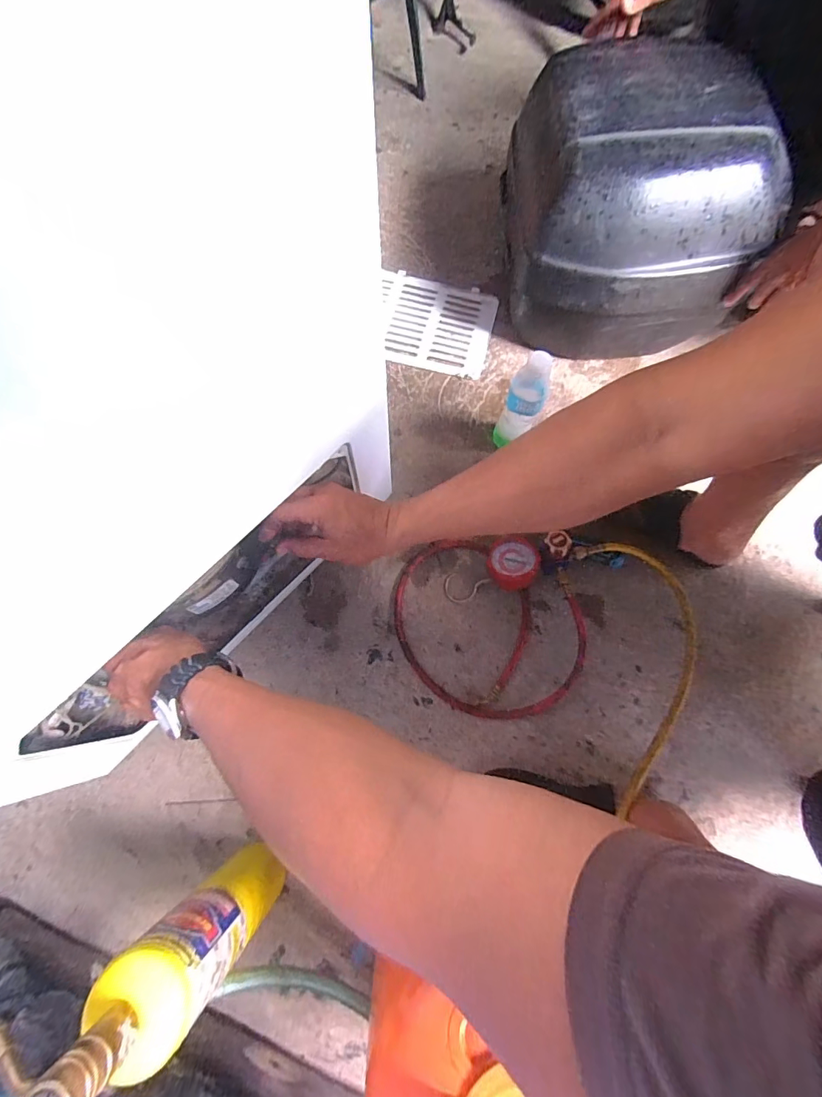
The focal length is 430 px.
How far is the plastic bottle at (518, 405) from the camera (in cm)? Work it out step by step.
Edge pixels: (535, 351), (500, 448)
True span: about 15.4 cm
Span in pixels = sqrt((535 - 500)^2 + (448 - 351)^2) = 103 px
Distance from the camera = focal length * true span / span in pixels = 430 * 15.4 / 103 = 64.3 cm
